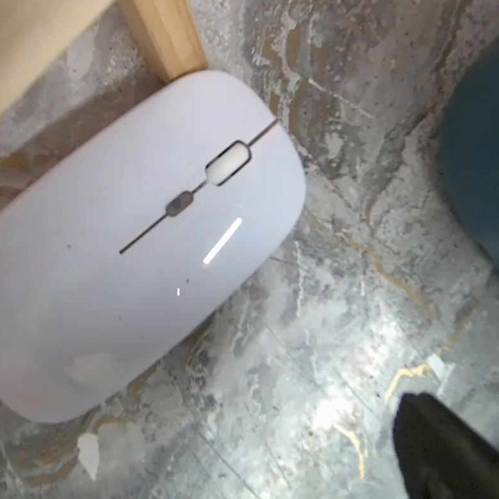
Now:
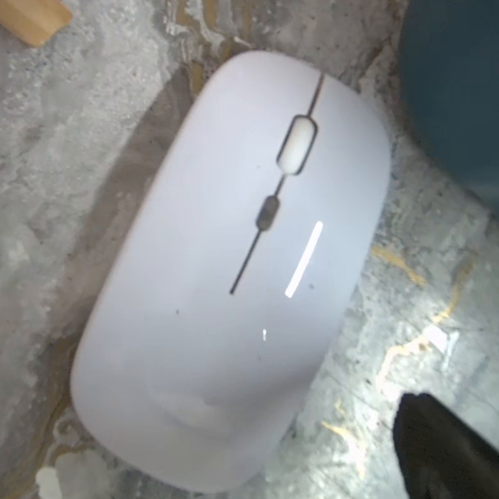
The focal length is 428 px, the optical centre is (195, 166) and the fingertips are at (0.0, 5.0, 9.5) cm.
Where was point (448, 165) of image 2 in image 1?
[467, 222]
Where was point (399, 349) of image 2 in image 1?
[406, 371]
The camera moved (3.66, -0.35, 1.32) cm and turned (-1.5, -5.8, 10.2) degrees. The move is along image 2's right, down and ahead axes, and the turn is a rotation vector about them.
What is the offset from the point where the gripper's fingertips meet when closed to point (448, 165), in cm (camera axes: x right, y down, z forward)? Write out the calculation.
Same point in image 1: (467, 222)
Lens distortion: small
Without the rotation = (467, 222) rotated by (1.5, 5.8, -10.2) degrees = (537, 158)
Parallax in x = 537 - 448 = 89 px
Pixels from centre = 537 - 195 = 342 px
Depth = (focal length × move right - pixels from centre × move ahead) / parallax = (428 × 3.66 - 342 × 1.32) / 89 = (1566.48 - 451.44) / 89 = 1115.04 / 89 = 12.5 cm
Right of the camera = (x - centre x) × depth / focal length = (448 - 195) × 12.5 / 428 = 7.4 cm
Down from the camera = (y - centre y) × depth / focal length = (165 - 166) × 12.5 / 428 = 0.0 cm
Offset = (right, down, depth) - fingertips = (7.4, 0.0, 12.5) - (0.0, 5.0, 9.5) = (7.4, -5.0, 3.0) cm
Would closing now pinch that exact spot? no
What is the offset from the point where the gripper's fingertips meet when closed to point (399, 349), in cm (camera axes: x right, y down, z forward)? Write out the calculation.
Same point in image 1: (406, 371)
Lens distortion: small
Without the rotation = (406, 371) rotated by (1.5, 5.8, -10.2) degrees = (494, 323)
Parallax in x = 494 - 399 = 95 px
Pixels from centre = 494 - 195 = 299 px
Depth = (focal length × move right - pixels from centre × move ahead) / parallax = (428 × 3.66 - 299 × 1.32) / 95 = (1566.48 - 394.68) / 95 = 1171.8 / 95 = 12.3 cm
Right of the camera ≈ 5.9 cm
Down from the camera ≈ 5.0 cm
Offset = (right, down, depth) - fingertips = (5.9, 5.0, 12.3) - (0.0, 5.0, 9.5) = (5.9, 0.0, 2.8) cm
Would closing now pinch that exact spot? no
